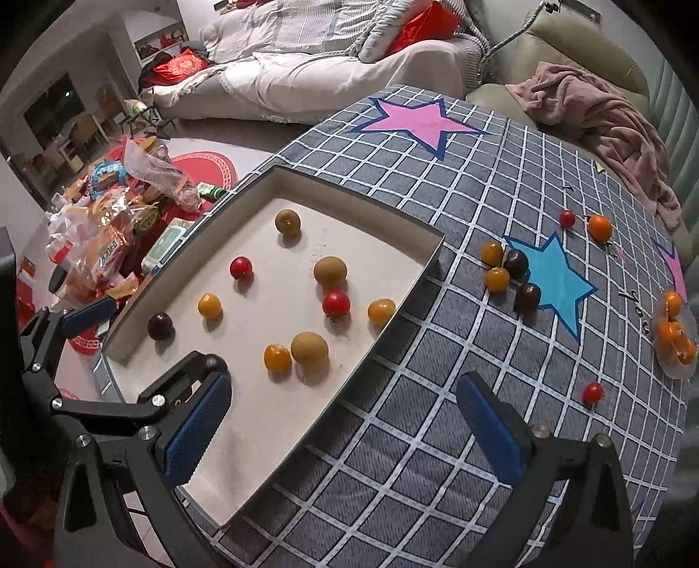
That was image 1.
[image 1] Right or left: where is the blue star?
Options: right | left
right
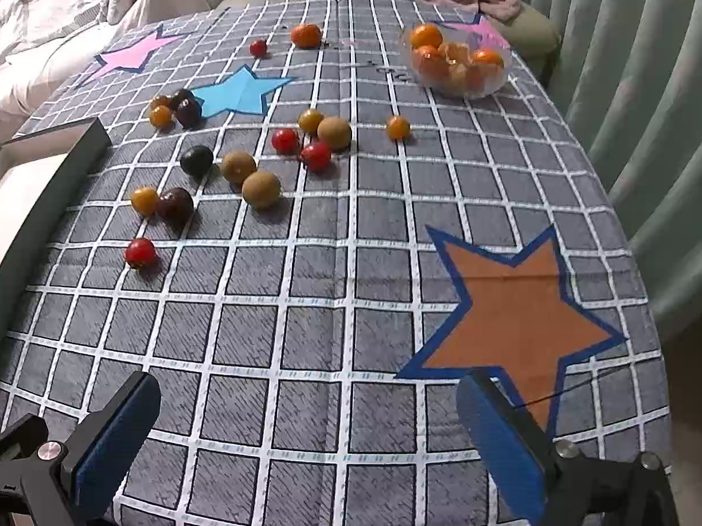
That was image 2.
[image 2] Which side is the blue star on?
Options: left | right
left
